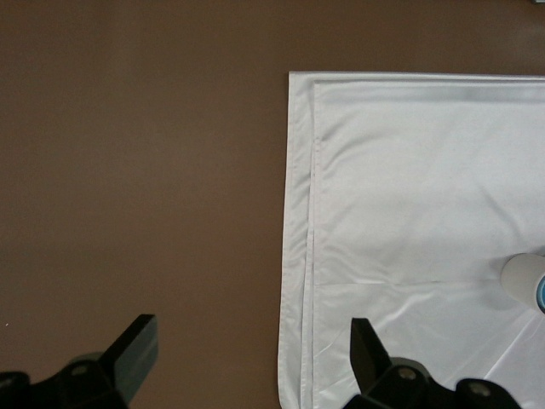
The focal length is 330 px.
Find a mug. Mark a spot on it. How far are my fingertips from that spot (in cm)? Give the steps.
Where the fingertips would meet: at (254, 333), depth ≈ 16.4 cm
Mug: at (522, 277), depth ≈ 53.4 cm
Forward = object depth - fingertip depth = 53.4 - 16.4 = 37.0 cm
Right of the fingertips ≈ 41.4 cm
Down from the fingertips ≈ 5.1 cm
Straight-line distance = √(forward² + right² + down²) = √(37.0² + 41.4² + 5.1²) = 55.8 cm
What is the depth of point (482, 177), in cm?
57.0
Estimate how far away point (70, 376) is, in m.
0.101
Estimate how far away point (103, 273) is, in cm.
60.0
